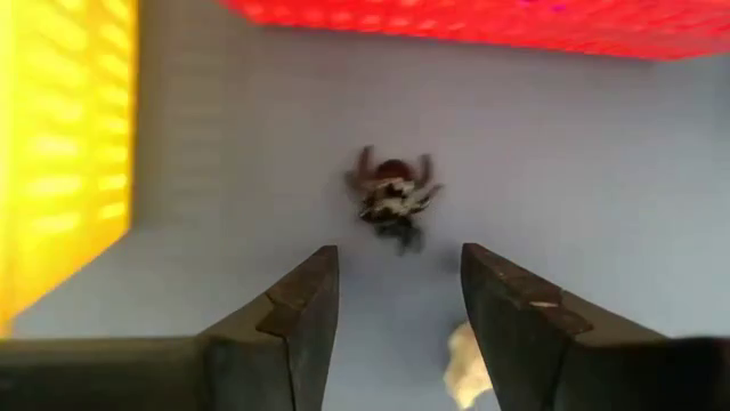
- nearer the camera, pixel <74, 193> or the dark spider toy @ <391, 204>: pixel <74, 193>
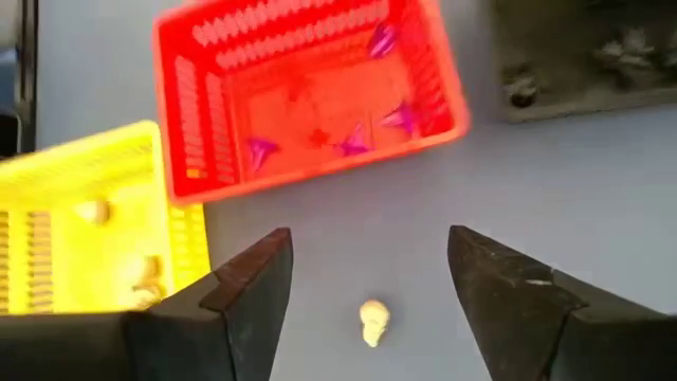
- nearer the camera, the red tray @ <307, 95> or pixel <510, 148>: pixel <510, 148>
